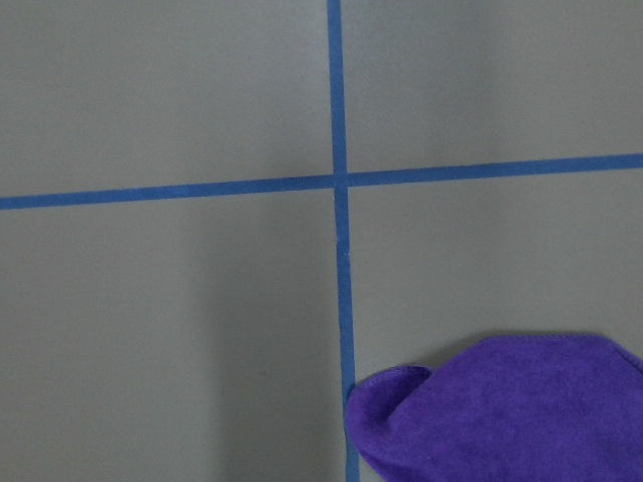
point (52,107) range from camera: 36.9 cm
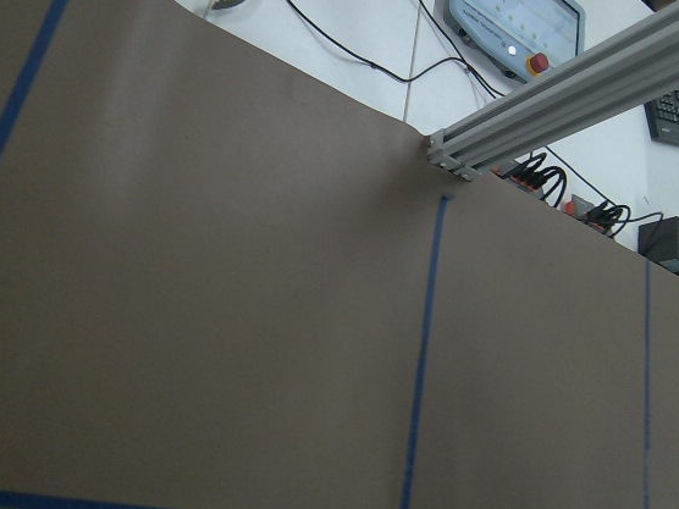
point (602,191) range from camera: 97.0 cm
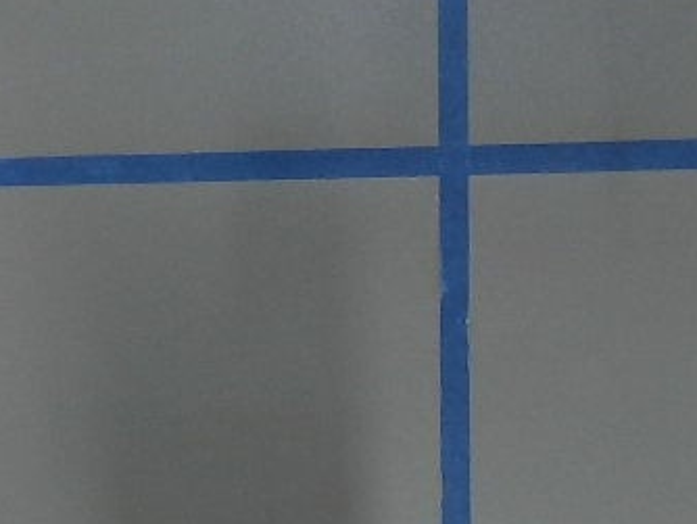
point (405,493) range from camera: 32.2 cm
